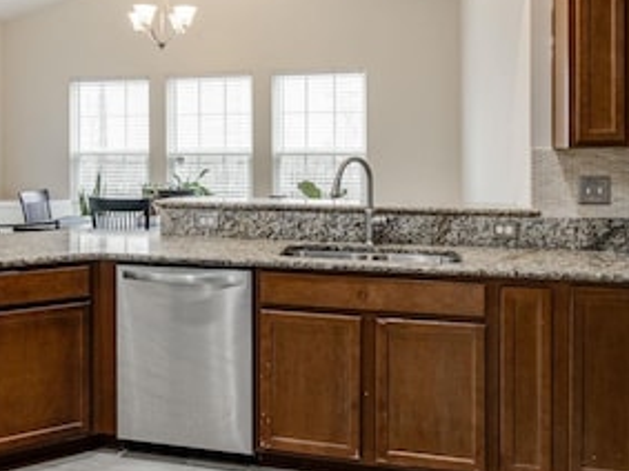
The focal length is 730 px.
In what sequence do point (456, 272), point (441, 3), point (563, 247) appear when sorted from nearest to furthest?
point (456, 272) → point (563, 247) → point (441, 3)

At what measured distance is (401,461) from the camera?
294 cm

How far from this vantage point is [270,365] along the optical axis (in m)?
2.99

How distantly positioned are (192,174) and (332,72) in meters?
1.74

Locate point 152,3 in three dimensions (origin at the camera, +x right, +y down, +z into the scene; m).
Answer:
(-1.66, -2.39, 7.13)

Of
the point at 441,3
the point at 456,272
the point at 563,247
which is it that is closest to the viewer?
the point at 456,272

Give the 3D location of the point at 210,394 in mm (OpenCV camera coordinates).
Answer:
(-437, 643, 3028)

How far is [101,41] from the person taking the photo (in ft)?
23.9

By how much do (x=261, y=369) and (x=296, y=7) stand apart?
4.88 metres

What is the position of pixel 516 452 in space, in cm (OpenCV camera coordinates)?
(71, 77, 288)

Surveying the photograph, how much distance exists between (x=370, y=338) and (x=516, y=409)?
0.57 meters

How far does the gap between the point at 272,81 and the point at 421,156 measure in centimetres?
161

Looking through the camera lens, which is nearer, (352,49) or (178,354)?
(178,354)

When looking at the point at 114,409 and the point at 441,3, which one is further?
the point at 441,3

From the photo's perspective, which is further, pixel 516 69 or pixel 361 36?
pixel 361 36

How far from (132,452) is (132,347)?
0.47 meters

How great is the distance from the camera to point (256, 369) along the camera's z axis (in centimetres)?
300

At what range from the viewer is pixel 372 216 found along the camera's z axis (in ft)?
11.3

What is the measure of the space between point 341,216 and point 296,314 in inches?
29.1

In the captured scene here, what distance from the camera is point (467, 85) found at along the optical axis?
6.32 m

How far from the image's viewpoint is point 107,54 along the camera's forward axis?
7298 mm

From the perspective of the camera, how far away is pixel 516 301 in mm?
2815

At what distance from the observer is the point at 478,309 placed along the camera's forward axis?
9.27ft
